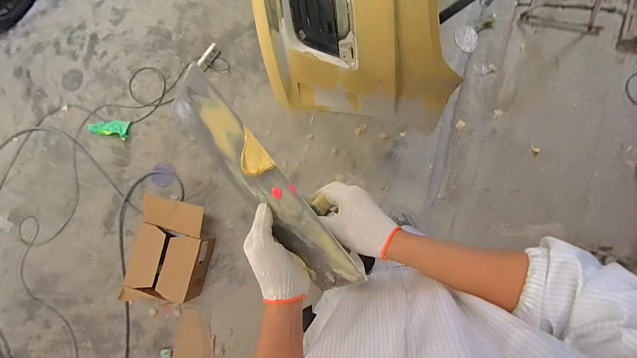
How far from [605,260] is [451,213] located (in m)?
0.647

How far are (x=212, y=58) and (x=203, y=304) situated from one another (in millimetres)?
1362

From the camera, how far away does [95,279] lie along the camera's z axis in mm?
1490

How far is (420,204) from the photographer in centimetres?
142.4

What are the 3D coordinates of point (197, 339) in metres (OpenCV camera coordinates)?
(-0.616, 0.816, 1.425)

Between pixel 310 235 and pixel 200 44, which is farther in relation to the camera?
pixel 200 44

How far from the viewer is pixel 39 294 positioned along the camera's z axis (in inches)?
60.03

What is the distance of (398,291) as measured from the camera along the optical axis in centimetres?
38.2

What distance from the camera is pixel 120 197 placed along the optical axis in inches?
62.86

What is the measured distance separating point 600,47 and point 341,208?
74.08 inches

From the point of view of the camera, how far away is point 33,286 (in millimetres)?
1564

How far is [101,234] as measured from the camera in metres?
1.545

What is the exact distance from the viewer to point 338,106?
2.575 feet

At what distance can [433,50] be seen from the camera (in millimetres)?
667

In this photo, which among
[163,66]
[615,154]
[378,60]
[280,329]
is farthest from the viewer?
[163,66]

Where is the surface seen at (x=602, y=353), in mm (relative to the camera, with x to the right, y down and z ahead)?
(246, 151, 243)

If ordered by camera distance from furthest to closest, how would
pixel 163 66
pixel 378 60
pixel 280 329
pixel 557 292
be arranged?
pixel 163 66 → pixel 378 60 → pixel 280 329 → pixel 557 292

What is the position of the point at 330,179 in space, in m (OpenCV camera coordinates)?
(0.064, 0.001, 1.487)

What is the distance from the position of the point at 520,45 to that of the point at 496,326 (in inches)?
69.41

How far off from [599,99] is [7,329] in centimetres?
329.7

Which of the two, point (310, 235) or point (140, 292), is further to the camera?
point (140, 292)

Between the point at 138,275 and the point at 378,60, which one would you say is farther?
the point at 138,275

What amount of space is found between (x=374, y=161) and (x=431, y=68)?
805 mm
